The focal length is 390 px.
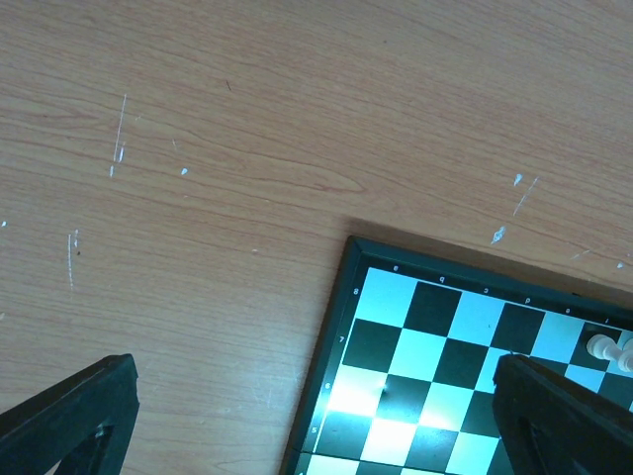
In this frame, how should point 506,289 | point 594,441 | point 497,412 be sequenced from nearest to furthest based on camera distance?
point 594,441 < point 497,412 < point 506,289

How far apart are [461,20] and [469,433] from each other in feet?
0.88

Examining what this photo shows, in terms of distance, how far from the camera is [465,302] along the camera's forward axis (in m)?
0.25

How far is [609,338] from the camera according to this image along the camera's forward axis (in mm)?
258

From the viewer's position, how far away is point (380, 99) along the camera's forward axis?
233 mm

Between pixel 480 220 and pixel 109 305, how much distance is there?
240 millimetres

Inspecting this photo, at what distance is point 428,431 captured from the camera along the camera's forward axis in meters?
0.26

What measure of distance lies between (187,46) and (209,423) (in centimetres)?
23.1

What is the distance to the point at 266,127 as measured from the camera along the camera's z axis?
227 millimetres

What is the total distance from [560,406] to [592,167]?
25.3 cm

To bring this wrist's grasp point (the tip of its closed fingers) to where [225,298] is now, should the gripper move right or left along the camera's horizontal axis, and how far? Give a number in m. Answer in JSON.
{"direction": "left", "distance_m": 0.055}

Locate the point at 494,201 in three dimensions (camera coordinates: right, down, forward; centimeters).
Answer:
(12.0, -2.5, 25.4)

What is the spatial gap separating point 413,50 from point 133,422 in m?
0.23

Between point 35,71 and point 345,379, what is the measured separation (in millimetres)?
249

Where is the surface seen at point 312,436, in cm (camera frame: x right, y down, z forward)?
(0.0, 12.7, 24.7)

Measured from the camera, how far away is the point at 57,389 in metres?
0.07

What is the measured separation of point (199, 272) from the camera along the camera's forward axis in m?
0.23

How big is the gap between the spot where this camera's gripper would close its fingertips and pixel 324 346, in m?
0.15

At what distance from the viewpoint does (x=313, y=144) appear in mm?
232

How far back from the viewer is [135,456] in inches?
9.81

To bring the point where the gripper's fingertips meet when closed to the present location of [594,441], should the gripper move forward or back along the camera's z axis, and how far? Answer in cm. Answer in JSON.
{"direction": "back", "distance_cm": 3.4}

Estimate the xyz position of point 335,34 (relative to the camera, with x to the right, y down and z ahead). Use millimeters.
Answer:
(13, -119, 223)

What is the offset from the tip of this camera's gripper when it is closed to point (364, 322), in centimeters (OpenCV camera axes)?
(3.1, 1.6, 14.3)

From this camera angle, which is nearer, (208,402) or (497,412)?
(497,412)

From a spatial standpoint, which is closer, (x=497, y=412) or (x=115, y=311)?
(x=497, y=412)

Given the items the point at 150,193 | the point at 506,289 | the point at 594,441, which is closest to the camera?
the point at 594,441

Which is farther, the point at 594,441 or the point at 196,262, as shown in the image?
the point at 196,262
